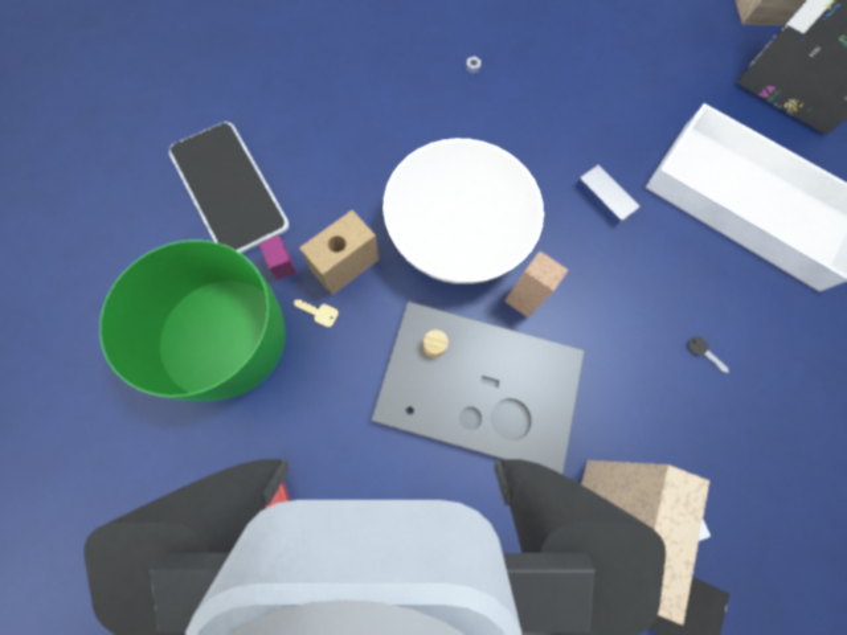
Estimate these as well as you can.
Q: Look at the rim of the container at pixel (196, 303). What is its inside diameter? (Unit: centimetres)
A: 13.5
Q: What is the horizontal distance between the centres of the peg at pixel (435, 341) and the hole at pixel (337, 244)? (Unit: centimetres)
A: 13.0
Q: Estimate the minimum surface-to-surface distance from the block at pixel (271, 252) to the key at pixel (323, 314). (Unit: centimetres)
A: 2.9
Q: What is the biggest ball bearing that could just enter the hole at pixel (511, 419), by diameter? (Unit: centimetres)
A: 4.0
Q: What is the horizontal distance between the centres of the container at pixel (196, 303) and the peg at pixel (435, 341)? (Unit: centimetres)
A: 21.4
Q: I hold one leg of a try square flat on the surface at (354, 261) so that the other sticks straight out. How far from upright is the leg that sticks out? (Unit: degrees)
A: 90
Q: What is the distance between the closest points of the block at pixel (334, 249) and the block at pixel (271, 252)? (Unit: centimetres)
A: 1.6
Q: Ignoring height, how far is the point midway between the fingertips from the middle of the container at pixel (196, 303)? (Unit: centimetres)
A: 21.4
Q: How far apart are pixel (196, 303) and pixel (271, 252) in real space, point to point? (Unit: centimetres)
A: 9.7
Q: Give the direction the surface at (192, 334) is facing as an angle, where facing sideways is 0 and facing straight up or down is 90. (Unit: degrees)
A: 90
